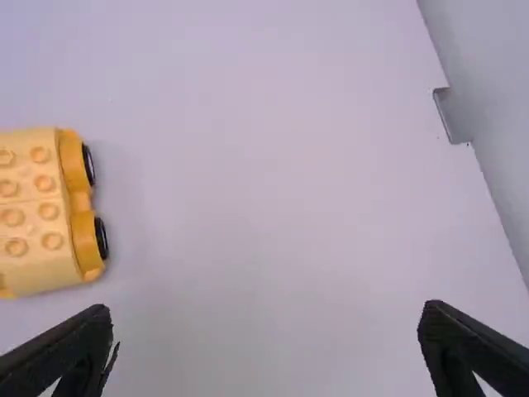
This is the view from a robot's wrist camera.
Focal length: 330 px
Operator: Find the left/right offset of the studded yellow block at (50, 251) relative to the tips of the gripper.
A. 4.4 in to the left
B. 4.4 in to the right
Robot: A.
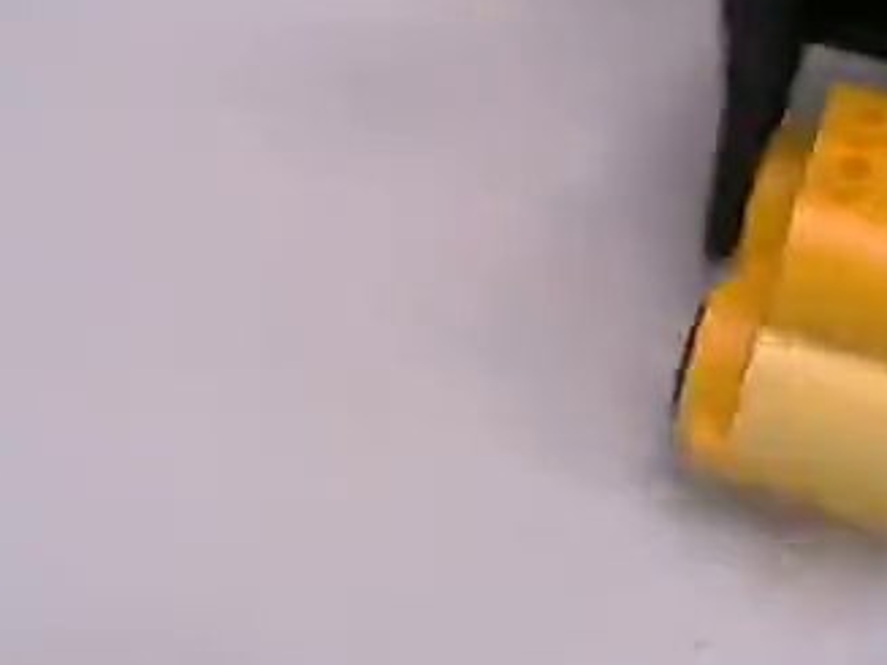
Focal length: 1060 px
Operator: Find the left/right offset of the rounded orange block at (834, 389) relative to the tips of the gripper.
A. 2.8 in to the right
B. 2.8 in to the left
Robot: A.
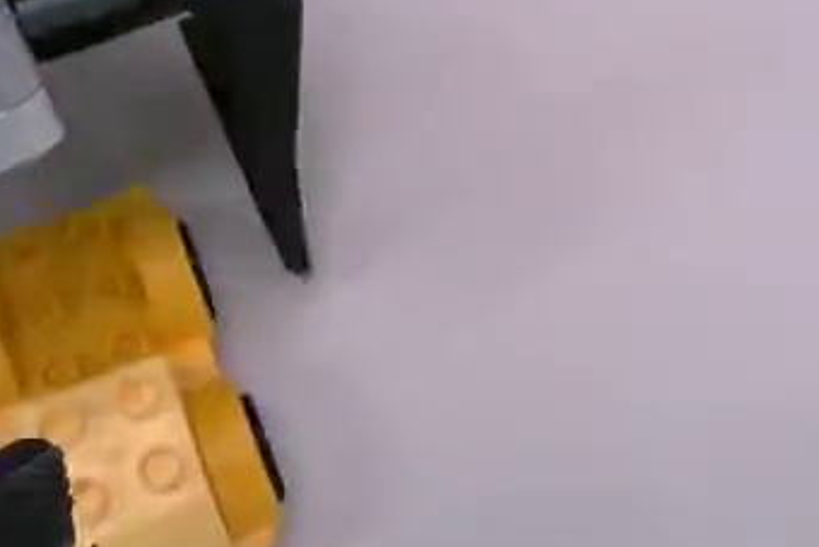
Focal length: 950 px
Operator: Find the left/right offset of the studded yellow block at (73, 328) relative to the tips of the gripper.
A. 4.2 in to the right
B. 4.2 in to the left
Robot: B.
